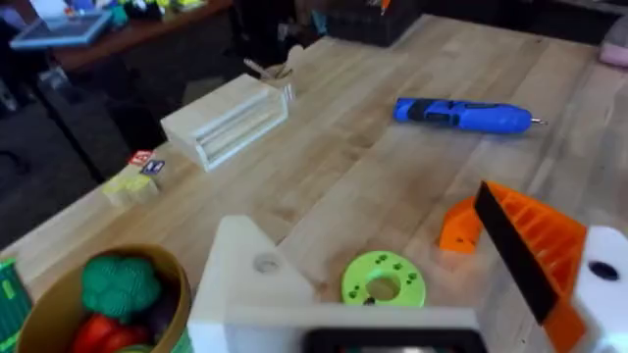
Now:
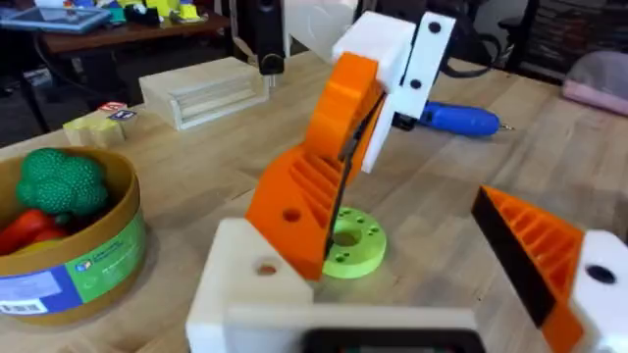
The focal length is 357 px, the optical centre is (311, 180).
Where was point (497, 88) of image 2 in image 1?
[527, 60]
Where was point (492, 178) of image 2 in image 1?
[527, 187]
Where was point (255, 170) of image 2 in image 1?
[287, 210]
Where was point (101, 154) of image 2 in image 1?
[146, 249]
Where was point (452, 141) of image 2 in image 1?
[482, 143]
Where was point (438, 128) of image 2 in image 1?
[465, 130]
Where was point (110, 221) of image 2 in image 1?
[172, 333]
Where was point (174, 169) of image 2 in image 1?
[211, 219]
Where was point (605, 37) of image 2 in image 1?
out of view
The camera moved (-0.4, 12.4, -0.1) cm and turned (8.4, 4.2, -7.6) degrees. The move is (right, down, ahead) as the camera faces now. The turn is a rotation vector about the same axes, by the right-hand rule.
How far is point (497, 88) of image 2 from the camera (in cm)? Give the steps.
Same point in image 1: (527, 60)
Lens distortion: small
With the camera's turn undone = (527, 60) rotated by (-8.4, -4.2, 7.6) degrees = (496, 145)
Parallax in y = 145 − 88 = 57 px
Pixels from centre = 145 − 180 = -35 px
Depth = (focal length × move down − pixels from centre × move ahead) / parallax = (357 × 12.4 − (-35) × (-0.1)) / 57 = (4426.8 − 3.5) / 57 = 4423.3 / 57 = 77.6 cm
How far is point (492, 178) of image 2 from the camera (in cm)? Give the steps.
Same point in image 1: (527, 187)
Lens distortion: small
With the camera's turn undone = (527, 187) rotated by (-8.4, -4.2, 7.6) degrees = (490, 265)
Parallax in y = 265 − 178 = 87 px
Pixels from centre = 265 − 180 = 85 px
Depth = (focal length × move down − pixels from centre × move ahead) / parallax = (357 × 12.4 − 85 × (-0.1)) / 87 = (4426.8 − (-8.5)) / 87 = 4435.3 / 87 = 51.0 cm
